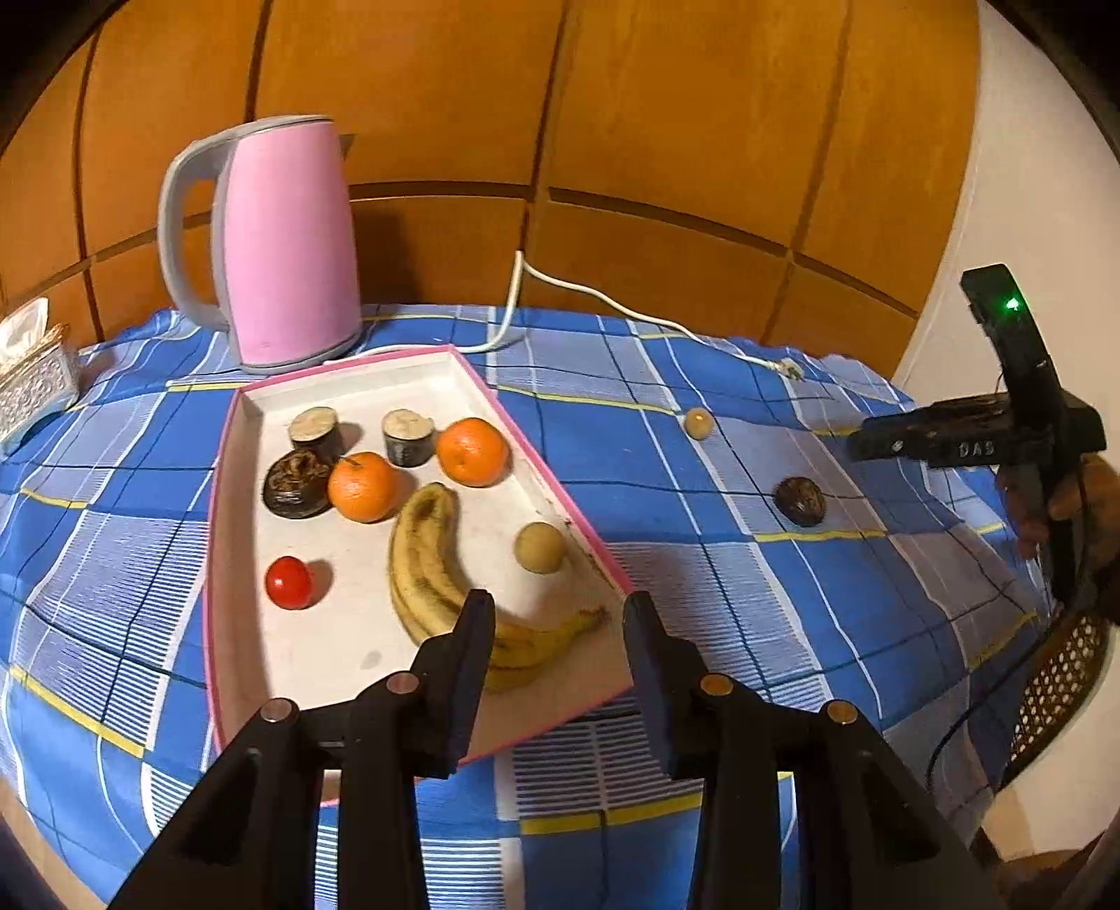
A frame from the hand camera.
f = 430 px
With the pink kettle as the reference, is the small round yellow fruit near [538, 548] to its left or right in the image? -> Right
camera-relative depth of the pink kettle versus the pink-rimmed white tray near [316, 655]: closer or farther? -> Farther
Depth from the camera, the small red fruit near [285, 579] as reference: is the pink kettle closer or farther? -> Farther
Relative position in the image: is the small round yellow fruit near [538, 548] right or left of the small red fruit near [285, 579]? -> Right
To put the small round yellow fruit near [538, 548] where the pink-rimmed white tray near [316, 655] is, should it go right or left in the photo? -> Left
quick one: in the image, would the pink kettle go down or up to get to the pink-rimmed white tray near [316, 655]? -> Down
